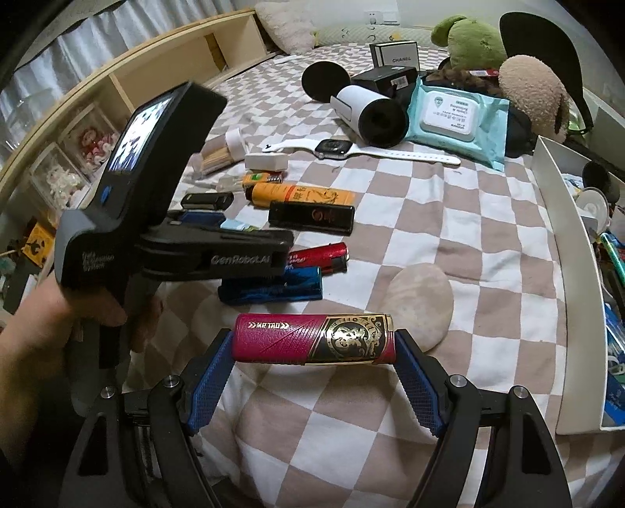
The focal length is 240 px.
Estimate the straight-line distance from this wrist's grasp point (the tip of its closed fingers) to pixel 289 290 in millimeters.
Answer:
50

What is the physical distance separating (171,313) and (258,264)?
0.375ft

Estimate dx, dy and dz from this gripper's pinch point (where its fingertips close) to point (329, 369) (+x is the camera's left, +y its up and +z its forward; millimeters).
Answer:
(-8, -25, 10)

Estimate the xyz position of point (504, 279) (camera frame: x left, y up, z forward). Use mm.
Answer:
(-144, -8, 142)

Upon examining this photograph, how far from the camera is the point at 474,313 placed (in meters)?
0.137

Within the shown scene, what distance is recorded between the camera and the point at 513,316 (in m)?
0.125

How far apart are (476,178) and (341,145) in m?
0.166

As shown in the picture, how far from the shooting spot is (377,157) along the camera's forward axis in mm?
253

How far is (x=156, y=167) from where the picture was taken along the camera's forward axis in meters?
0.082

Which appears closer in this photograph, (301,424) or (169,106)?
(169,106)

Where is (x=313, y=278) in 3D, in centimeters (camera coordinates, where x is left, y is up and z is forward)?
(0.1, -0.6, 17.1)

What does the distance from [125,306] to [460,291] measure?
0.203 metres

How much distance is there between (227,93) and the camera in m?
0.549

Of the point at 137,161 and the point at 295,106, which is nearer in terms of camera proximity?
the point at 137,161

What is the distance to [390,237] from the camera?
188mm

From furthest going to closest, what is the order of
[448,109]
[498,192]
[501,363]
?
[448,109]
[498,192]
[501,363]

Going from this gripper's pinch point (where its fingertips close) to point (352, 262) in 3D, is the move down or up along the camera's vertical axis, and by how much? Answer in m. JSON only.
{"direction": "up", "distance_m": 0.042}

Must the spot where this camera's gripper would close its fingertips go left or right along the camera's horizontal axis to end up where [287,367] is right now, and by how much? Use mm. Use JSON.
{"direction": "left", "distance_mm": 19}

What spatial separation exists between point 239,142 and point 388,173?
201 mm

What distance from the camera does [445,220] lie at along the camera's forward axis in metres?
0.183

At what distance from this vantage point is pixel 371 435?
0.358ft

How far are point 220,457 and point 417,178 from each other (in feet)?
0.954

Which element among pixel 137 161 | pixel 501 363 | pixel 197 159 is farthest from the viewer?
pixel 197 159

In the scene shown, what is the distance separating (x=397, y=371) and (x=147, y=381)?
0.191 metres

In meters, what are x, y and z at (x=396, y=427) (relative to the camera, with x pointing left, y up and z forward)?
(-0.046, -0.089, 0.109)

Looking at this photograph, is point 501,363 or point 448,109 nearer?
point 501,363

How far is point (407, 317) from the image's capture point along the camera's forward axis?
0.421ft
